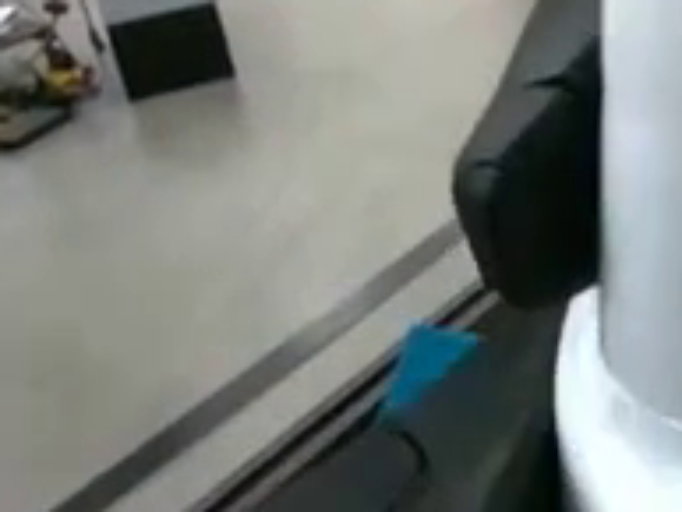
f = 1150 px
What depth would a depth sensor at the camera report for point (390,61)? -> 3.02 m.
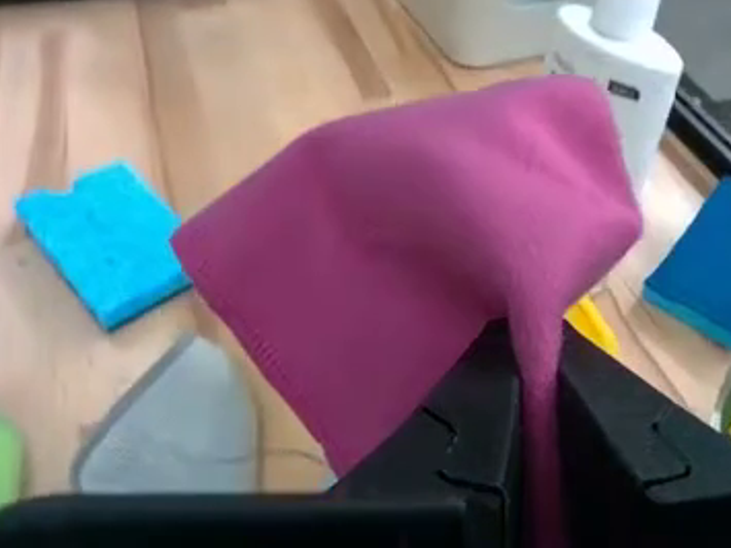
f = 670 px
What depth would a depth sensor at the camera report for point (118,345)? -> 0.36 m.
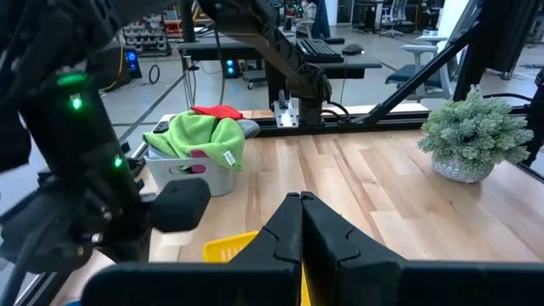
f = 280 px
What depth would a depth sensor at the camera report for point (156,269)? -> 0.04 m.
